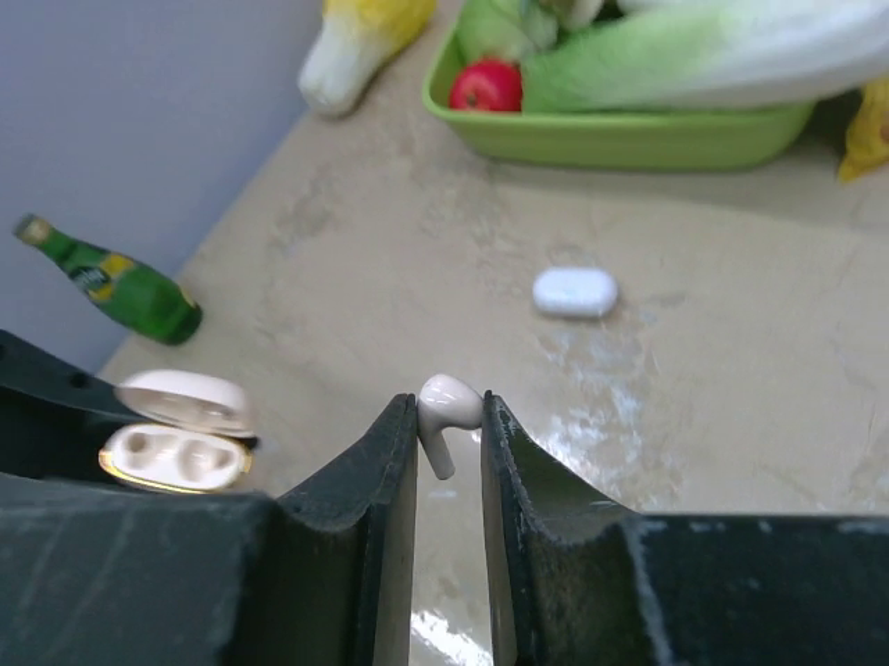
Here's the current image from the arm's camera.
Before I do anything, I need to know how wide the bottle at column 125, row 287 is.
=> 5.3 centimetres
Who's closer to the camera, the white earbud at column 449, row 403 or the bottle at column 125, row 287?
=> the white earbud
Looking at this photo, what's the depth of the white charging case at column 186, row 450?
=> 19.6 centimetres
